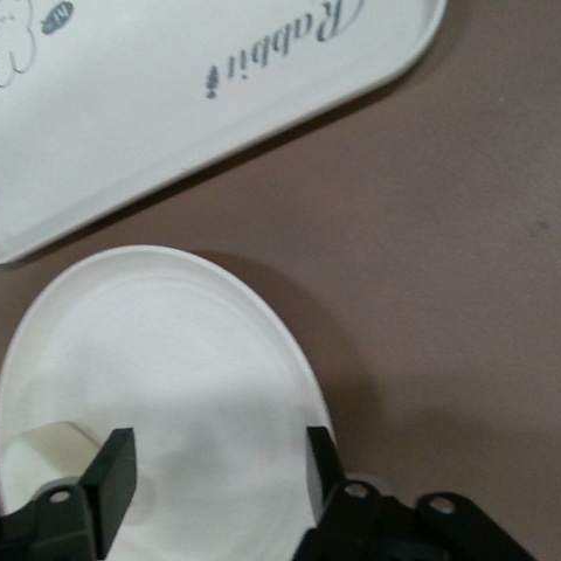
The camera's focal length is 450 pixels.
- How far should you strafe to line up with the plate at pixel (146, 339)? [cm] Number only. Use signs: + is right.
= -4.2
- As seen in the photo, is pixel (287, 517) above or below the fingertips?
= below
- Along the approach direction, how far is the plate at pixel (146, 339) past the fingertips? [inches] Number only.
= 3.0
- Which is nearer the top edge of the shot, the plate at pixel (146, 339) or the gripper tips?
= the plate at pixel (146, 339)
